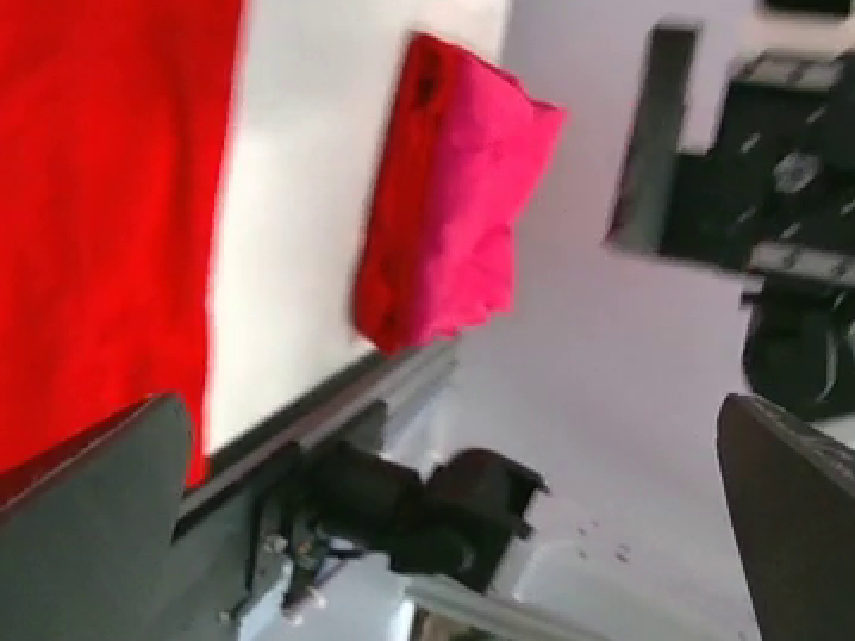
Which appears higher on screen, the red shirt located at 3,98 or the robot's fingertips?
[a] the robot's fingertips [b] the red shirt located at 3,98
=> [b]
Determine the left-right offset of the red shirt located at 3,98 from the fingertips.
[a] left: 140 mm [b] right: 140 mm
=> [a]
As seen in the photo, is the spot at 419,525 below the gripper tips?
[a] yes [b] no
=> [a]
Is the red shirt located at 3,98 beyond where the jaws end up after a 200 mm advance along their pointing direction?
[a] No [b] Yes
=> [a]
